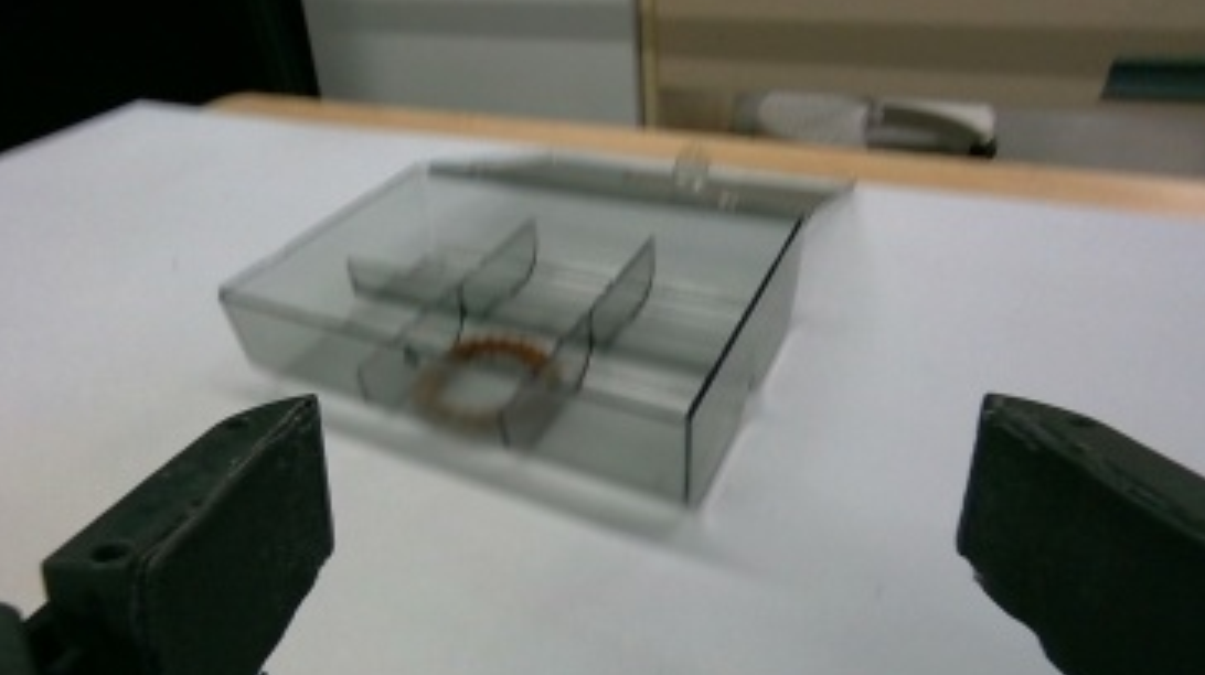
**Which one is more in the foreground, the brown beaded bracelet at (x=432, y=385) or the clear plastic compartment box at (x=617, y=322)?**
The brown beaded bracelet

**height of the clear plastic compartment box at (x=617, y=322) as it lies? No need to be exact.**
~0.04 m

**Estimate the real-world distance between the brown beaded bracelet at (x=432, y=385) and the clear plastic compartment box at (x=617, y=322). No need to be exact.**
~0.08 m

